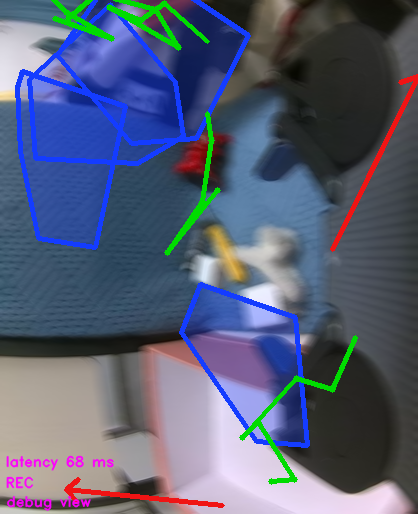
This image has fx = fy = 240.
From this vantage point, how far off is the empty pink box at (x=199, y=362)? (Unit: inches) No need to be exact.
9 inches.
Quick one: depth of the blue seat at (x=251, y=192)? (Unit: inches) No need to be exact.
13 inches.
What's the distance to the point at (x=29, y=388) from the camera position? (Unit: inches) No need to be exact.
9 inches.
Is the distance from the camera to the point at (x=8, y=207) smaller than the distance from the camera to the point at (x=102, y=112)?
Yes.
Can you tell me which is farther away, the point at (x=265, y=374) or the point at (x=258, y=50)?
The point at (x=258, y=50).
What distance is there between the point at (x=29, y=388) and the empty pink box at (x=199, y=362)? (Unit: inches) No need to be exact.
10 inches.
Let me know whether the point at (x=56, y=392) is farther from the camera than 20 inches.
No.
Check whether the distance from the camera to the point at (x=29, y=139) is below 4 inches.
No.
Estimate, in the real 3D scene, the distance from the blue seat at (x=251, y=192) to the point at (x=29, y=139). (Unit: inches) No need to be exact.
14 inches.
